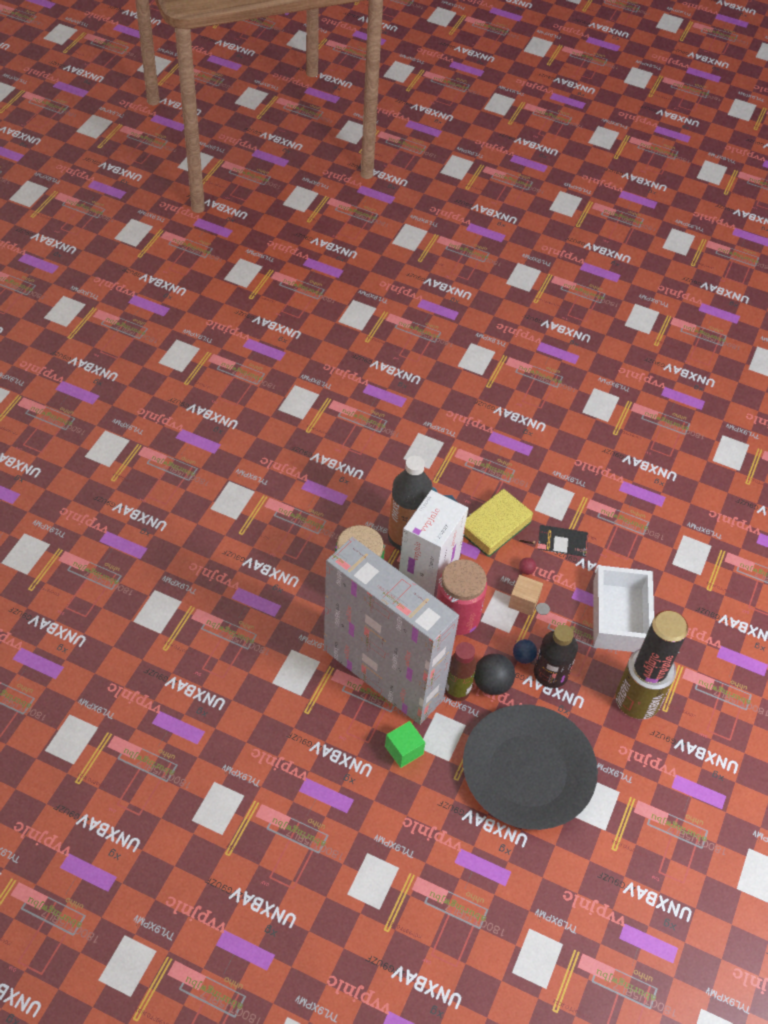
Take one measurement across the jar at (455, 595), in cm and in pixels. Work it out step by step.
Real span ≈ 7.5 cm
Edge pixels: (437, 592), (483, 601)
Span in the image = √((483 - 437)² + (601 - 592)²) = 47 px
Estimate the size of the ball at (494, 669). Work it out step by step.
Real span ≈ 6.6 cm
Edge pixels: (494, 653), (494, 695)
Span in the image = 695 - 653 = 42 px
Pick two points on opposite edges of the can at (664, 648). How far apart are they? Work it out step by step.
Real span ≈ 4.9 cm
Edge pixels: (645, 639), (676, 654)
Span in the image = √((676 - 645)² + (654 - 639)²) = 34 px
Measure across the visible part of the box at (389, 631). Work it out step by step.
Real span ≈ 23.5 cm
Edge pixels: (326, 581), (446, 676)
Span in the image = √((446 - 326)² + (676 - 581)²) = 153 px
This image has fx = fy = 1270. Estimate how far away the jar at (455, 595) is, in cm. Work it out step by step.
Depth = focal length · real span / span in the image = 1270 · 7.5 / 47 = 202.7 cm
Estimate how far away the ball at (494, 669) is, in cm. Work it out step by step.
Depth = focal length · real span / span in the image = 1270 · 6.6 / 42 = 199.6 cm
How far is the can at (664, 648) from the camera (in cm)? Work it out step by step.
Depth = focal length · real span / span in the image = 1270 · 4.9 / 34 = 183.0 cm
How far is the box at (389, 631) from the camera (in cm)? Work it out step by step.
Depth = focal length · real span / span in the image = 1270 · 23.5 / 153 = 195.1 cm
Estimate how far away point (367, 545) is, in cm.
202.2
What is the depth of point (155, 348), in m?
2.438
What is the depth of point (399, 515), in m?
2.114
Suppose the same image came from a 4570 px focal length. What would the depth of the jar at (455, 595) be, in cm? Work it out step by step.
Depth = focal length · real span / span in the image = 4570 · 7.5 / 47 = 729.3 cm
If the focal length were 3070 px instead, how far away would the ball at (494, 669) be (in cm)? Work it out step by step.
Depth = focal length · real span / span in the image = 3070 · 6.6 / 42 = 482.4 cm
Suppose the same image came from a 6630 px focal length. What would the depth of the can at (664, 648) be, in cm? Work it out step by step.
Depth = focal length · real span / span in the image = 6630 · 4.9 / 34 = 955.5 cm
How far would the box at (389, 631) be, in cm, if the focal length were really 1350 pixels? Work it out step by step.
Depth = focal length · real span / span in the image = 1350 · 23.5 / 153 = 207.4 cm
